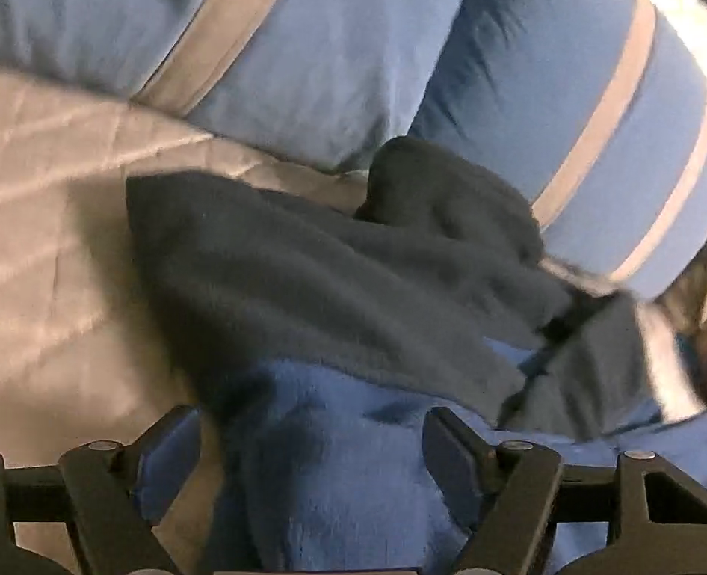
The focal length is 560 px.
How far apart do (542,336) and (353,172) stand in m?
0.216

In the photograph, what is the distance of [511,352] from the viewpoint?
0.411 meters

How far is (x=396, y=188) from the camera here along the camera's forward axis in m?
0.378

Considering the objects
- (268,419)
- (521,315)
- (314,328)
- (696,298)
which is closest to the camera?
(268,419)

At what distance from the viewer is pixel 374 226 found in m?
0.350

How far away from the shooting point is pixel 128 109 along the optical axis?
0.336 m

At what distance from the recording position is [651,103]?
1.682 feet

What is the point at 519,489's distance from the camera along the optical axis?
8.2cm

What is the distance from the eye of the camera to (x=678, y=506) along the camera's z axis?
0.251 ft

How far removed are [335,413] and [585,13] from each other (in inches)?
17.06

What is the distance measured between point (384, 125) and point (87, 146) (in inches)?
8.83

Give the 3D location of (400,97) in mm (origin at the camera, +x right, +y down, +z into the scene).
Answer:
(38, -147, 410)

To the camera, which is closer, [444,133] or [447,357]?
[447,357]

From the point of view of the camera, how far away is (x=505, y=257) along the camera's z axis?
442mm

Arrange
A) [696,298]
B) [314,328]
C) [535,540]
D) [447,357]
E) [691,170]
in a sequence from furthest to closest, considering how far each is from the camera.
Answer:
[696,298]
[691,170]
[447,357]
[314,328]
[535,540]

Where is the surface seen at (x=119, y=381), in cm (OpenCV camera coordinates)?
(-10.0, 4.1, 22.0)

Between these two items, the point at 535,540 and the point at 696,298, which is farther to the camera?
the point at 696,298

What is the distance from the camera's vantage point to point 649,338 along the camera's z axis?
69.5 centimetres

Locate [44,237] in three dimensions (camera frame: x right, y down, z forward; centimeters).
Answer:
(-15.2, -2.5, 24.0)

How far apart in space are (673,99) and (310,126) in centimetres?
43.1

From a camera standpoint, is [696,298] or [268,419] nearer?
[268,419]

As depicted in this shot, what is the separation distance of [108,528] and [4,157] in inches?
10.32

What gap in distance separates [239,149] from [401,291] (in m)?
0.172
